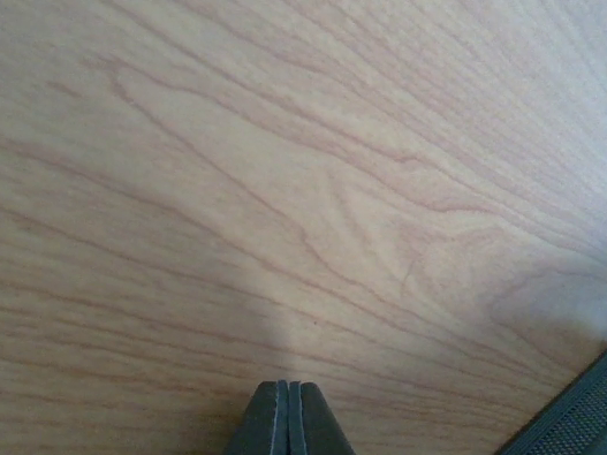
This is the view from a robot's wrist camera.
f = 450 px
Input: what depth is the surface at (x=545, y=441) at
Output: 16.6 cm
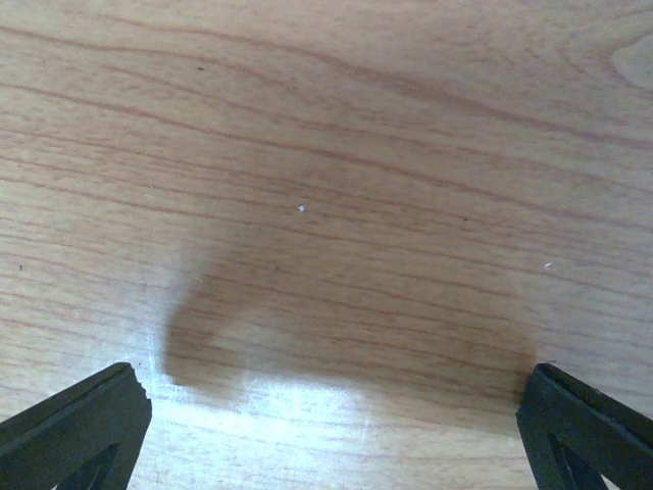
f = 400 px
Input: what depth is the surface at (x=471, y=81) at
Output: 8.7 cm
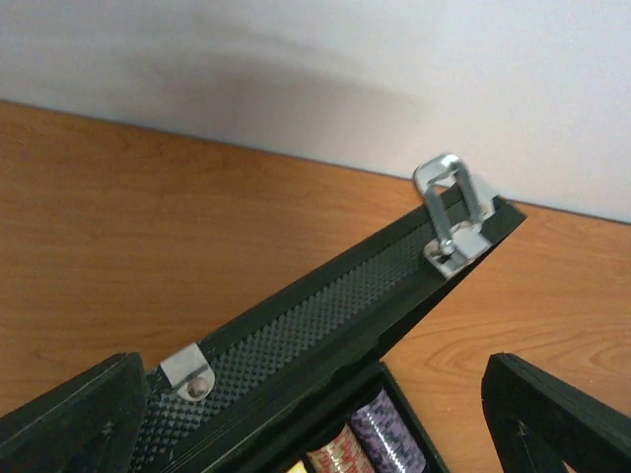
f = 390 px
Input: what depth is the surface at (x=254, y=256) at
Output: 35.0 cm
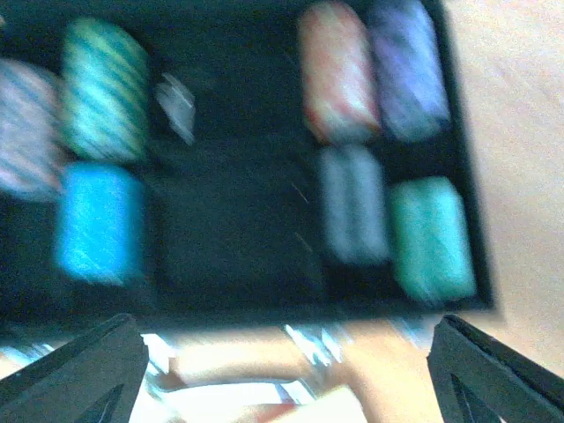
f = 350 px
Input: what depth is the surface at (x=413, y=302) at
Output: 19.0 cm
